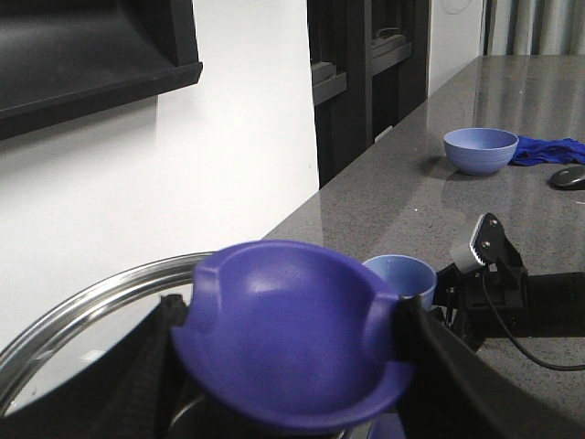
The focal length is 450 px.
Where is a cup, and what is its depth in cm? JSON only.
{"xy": [401, 280], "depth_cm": 51.7}
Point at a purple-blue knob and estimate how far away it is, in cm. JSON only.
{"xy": [293, 338], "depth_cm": 11.4}
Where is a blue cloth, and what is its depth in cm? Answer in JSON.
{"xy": [547, 149], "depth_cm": 98.7}
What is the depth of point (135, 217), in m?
0.541
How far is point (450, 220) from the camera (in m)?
0.794
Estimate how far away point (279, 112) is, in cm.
78.1
